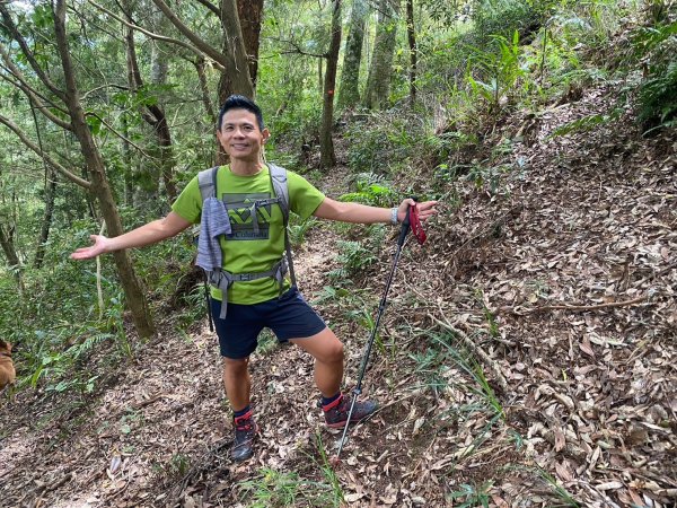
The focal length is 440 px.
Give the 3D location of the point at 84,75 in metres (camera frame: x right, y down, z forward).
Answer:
(-4.62, -3.25, 8.03)

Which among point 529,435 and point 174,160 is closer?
point 529,435

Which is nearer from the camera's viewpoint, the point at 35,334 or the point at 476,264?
the point at 476,264

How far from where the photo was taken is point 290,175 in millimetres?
2906

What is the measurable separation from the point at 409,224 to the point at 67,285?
7.40 metres

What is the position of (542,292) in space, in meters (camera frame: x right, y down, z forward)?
(1.51, 0.29, 3.27)

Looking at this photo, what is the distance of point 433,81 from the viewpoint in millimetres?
8969

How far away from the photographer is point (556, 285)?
10.7 ft

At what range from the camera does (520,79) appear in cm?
613

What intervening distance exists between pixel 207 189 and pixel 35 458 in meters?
3.47

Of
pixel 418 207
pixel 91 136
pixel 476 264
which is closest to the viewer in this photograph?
pixel 418 207

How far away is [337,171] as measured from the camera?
32.3ft

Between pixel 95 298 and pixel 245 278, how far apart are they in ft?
17.2

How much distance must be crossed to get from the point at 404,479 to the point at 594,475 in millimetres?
1010

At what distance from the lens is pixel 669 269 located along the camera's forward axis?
2900 mm

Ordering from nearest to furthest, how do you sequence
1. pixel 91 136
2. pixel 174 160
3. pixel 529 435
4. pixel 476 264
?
pixel 529 435
pixel 476 264
pixel 91 136
pixel 174 160

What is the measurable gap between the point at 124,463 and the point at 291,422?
1.51 metres

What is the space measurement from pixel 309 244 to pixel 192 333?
218 cm

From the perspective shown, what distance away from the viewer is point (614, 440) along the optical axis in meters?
2.24

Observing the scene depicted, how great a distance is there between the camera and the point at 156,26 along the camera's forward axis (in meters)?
7.19

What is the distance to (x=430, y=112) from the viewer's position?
26.8 ft

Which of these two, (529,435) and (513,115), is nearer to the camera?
(529,435)

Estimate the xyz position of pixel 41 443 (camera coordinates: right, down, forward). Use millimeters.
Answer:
(-2998, 1906, 4457)
